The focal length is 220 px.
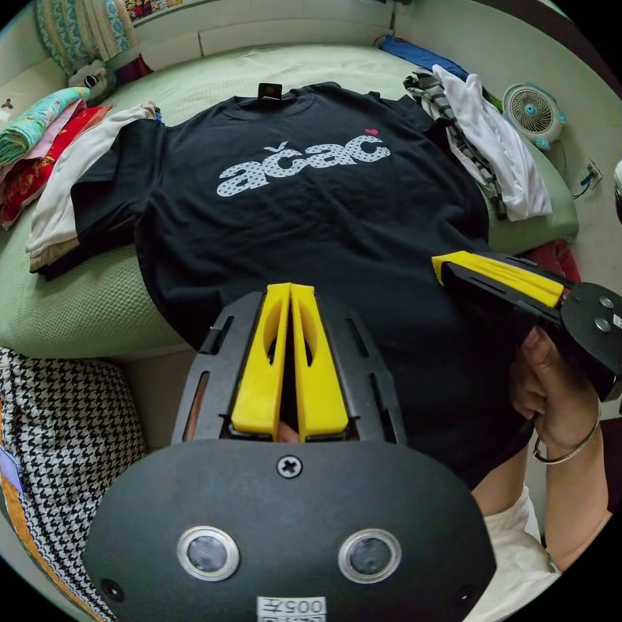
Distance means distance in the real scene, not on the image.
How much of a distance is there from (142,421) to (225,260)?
77.1 centimetres

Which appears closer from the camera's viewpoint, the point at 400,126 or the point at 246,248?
the point at 246,248

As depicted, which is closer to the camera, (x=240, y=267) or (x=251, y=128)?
(x=240, y=267)

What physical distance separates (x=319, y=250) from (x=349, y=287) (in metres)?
0.06

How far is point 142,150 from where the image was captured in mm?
264

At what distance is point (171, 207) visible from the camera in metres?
0.29

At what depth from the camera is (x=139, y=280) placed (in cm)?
26.6

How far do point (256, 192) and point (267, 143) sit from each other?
14.0cm

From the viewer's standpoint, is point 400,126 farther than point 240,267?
Yes

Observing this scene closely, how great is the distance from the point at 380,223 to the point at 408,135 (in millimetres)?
247

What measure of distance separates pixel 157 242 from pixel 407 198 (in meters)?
0.38

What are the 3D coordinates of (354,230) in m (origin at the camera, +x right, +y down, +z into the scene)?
(0.058, -0.105, 0.277)

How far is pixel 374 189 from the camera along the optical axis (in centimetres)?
29.6

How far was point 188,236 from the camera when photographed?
0.905 feet

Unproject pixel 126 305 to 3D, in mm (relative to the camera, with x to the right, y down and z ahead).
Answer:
(-283, -7, 265)

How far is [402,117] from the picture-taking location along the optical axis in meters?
0.34

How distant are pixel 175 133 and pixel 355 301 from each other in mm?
525

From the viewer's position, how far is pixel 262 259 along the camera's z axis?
26.8cm

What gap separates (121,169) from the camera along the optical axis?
24.4 cm

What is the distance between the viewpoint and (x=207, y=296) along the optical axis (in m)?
0.26

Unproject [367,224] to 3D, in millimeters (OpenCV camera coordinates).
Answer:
(78, -117, 282)
